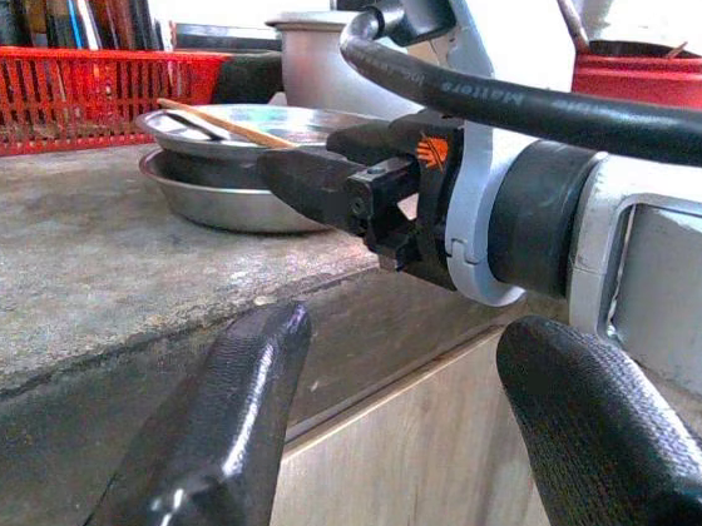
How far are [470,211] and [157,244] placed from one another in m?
0.188

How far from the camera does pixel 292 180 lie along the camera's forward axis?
18.0 cm

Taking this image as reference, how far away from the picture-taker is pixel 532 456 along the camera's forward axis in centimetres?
8.5

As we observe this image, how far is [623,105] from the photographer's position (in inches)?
3.03

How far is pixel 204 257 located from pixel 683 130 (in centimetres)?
22.4

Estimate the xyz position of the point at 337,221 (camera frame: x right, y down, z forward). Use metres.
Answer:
(-0.004, -0.013, 0.165)

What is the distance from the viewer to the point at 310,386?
0.848 feet

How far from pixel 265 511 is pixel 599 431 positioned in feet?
0.152

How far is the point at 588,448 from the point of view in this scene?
6.7 cm

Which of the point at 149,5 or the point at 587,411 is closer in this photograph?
the point at 587,411

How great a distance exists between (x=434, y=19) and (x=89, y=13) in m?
0.462

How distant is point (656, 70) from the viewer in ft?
1.856

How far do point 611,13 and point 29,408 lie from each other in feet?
2.261

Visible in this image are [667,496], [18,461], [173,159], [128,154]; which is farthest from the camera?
[128,154]

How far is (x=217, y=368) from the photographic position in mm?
72

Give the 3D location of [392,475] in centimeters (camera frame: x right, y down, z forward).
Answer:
(2.9, 14.7, 35.0)

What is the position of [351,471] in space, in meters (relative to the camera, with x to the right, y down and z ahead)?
(0.001, 0.128, 0.311)

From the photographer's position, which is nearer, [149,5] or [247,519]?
[247,519]

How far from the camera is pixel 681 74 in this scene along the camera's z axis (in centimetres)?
56.0

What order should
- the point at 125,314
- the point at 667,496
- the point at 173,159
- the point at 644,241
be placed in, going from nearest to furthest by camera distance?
the point at 667,496 → the point at 644,241 → the point at 125,314 → the point at 173,159

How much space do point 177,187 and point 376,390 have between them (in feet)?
0.530

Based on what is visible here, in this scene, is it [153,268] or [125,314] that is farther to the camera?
[153,268]

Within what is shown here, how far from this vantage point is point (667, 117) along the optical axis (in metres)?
0.073
